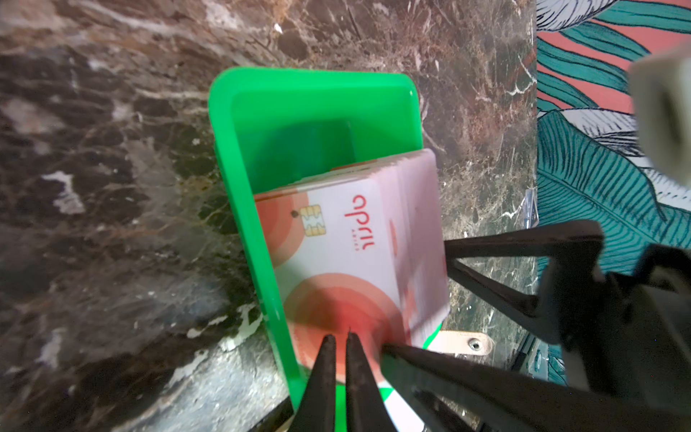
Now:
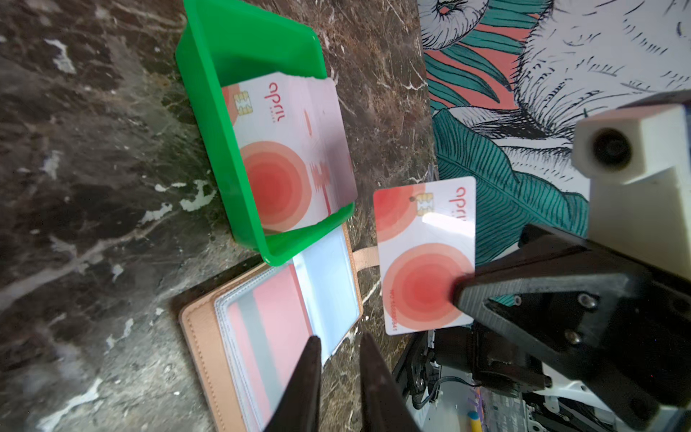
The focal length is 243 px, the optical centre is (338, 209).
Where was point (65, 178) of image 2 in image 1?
[69, 361]
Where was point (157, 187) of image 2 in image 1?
[189, 333]
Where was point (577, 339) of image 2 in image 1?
out of view
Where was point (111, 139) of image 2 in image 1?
[131, 289]
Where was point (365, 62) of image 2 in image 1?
[464, 74]
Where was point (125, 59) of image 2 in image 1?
[152, 169]
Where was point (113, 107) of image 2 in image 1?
[135, 242]
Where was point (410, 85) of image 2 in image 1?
[516, 89]
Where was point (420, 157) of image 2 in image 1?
[518, 182]
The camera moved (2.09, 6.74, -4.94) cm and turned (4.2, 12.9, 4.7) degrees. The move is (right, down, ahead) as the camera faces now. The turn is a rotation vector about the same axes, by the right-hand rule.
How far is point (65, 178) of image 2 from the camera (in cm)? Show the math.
Same point in image 1: (69, 361)
Lens distortion: small, but non-square pixels can throw off triangulation
Depth: about 10.0 cm
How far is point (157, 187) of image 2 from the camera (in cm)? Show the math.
Same point in image 1: (189, 333)
Lens distortion: small, but non-square pixels can throw off triangulation
Depth: about 12.5 cm
